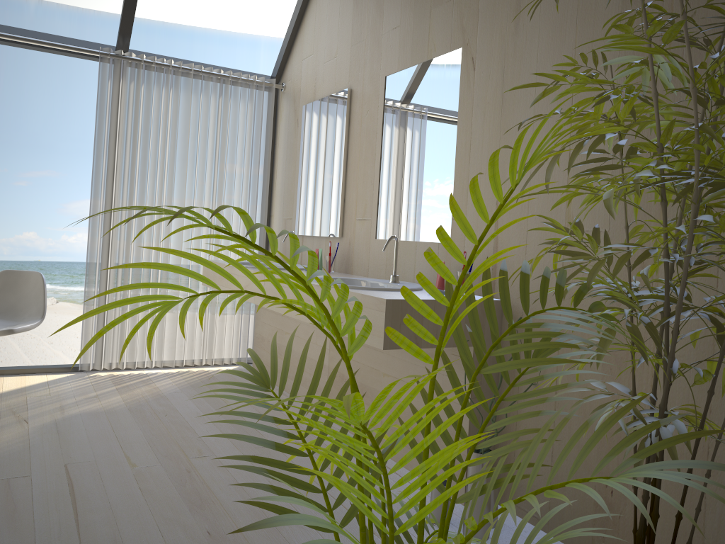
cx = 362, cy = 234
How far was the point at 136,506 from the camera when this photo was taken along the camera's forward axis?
218 centimetres

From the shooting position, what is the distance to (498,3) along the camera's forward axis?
8.37 feet

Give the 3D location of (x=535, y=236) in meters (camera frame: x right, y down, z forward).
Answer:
(0.63, 0.01, 2.30)

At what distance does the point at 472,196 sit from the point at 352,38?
125 inches

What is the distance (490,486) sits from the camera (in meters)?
0.87

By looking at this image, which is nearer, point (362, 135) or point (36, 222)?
point (362, 135)

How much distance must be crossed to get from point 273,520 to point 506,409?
46 cm

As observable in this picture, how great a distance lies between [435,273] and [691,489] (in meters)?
1.35

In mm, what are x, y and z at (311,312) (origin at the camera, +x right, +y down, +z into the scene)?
(-76, 114, 922)

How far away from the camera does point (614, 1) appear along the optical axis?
204cm

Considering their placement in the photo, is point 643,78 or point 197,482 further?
point 197,482

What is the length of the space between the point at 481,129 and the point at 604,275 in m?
0.86

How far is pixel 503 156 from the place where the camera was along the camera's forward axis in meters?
2.47

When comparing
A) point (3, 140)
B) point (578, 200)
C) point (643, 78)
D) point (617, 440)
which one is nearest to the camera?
point (643, 78)

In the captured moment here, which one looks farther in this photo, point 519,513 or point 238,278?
point 238,278

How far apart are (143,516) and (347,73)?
2573mm

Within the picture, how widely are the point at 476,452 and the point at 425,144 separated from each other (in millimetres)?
1429

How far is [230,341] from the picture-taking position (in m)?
4.46

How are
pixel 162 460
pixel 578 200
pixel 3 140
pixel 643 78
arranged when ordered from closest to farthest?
pixel 643 78, pixel 578 200, pixel 162 460, pixel 3 140

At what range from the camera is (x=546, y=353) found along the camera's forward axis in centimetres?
104

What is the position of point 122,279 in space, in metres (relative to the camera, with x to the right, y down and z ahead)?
(-1.59, 0.30, 4.15)

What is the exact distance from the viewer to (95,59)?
4.13 metres

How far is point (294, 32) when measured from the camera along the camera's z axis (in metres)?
4.42
